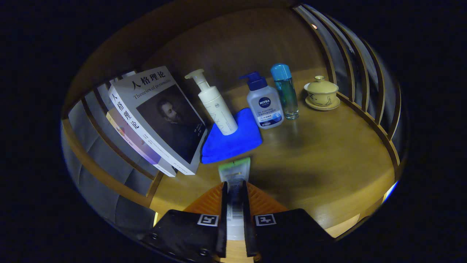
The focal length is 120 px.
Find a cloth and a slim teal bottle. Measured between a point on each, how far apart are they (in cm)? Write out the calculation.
Cloth: pixel (224, 146), depth: about 23.4 cm
Slim teal bottle: pixel (279, 69), depth: about 16.5 cm
Difference in the image plane: about 18.1 cm
Depth difference = 23.4 - 16.5 = 6.9 cm
Distance = sqrt(difference in the image plane^2 + depth difference^2) = sqrt(18.1^2 + 6.9^2) = 19.4 cm
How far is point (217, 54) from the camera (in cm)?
23.1
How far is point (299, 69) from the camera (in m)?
0.231
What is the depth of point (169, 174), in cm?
24.7
